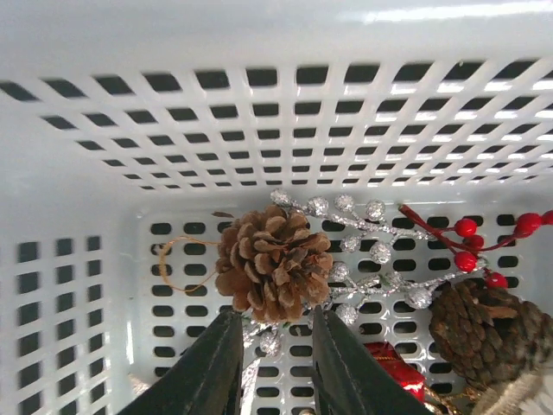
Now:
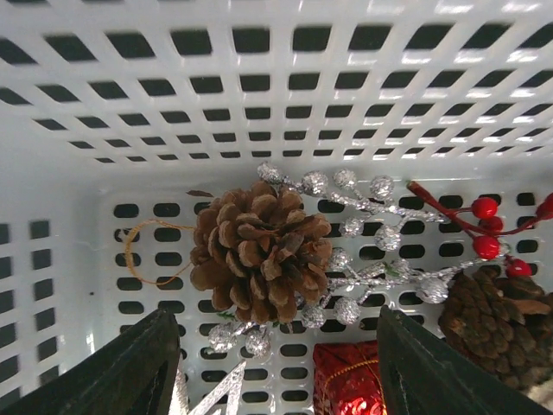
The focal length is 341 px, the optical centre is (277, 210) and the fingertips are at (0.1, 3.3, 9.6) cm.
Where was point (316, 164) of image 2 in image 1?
[319, 190]
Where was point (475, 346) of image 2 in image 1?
[456, 346]
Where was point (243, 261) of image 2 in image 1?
[258, 269]
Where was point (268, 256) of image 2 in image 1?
[278, 266]
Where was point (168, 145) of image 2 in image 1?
[199, 176]
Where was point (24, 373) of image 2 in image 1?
[78, 362]
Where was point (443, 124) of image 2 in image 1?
[420, 160]
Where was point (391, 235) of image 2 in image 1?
[383, 250]
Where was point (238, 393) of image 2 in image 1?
[252, 387]
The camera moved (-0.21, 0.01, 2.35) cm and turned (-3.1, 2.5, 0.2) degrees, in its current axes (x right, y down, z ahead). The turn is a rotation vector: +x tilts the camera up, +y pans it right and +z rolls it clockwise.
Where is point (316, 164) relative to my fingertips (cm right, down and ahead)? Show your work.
Same point in image 1: (319, 190)
Lens distortion: small
Without the rotation = (319, 190) rotated by (3.1, -2.5, -0.2) degrees = (304, 171)
Shift in x = 304 - 316 = -12 px
Pixels from centre = 304 - 277 = 27 px
Depth = (focal length * move right - pixels from centre * move ahead) / shift = (341 * (-0.21) - 27 * 2.35) / (-12) = (-71.61 - 63.45) / (-12) = -135.06 / (-12) = 11.3 cm
Right of the camera = (x - centre x) * depth / focal length = (316 - 277) * 11.3 / 341 = 1.3 cm
Down from the camera = (y - centre y) * depth / focal length = (164 - 210) * 11.3 / 341 = -1.5 cm
Offset = (right, down, depth) - fingertips = (1.3, -1.5, 11.3) - (0.1, 3.3, 9.6) = (1.2, -4.8, 1.7) cm
Between the fingers? no
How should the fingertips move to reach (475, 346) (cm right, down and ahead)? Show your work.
Same point in image 1: (456, 346)
Lens distortion: small
Without the rotation = (456, 346) rotated by (3.1, -2.5, -0.2) degrees = (435, 322)
Shift in x = 435 - 475 = -40 px
Pixels from centre = 435 - 277 = 158 px
Depth = (focal length * move right - pixels from centre * move ahead) / shift = (341 * (-0.21) - 158 * 2.35) / (-40) = (-71.61 - 371.3) / (-40) = -442.91 / (-40) = 11.1 cm
Right of the camera = (x - centre x) * depth / focal length = (475 - 277) * 11.1 / 341 = 6.4 cm
Down from the camera = (y - centre y) * depth / focal length = (346 - 210) * 11.1 / 341 = 4.4 cm
Offset = (right, down, depth) - fingertips = (6.4, 4.4, 11.1) - (0.1, 3.3, 9.6) = (6.3, 1.1, 1.5) cm
Between the fingers? no
